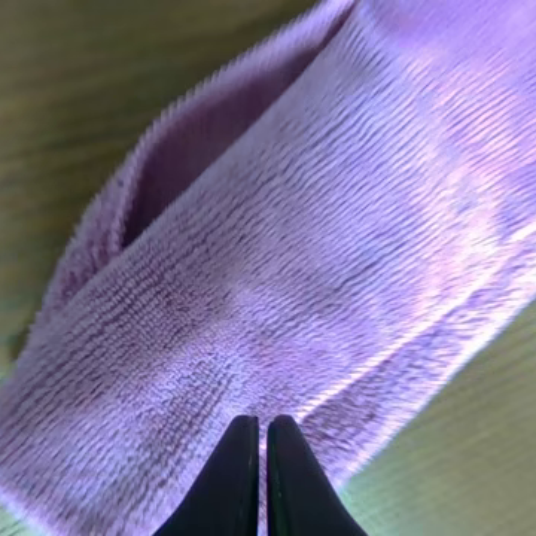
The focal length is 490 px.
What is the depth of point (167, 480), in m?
0.132
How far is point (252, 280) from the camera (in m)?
0.133
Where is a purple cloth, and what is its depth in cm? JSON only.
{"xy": [353, 201], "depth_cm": 13.5}
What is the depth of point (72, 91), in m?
0.132
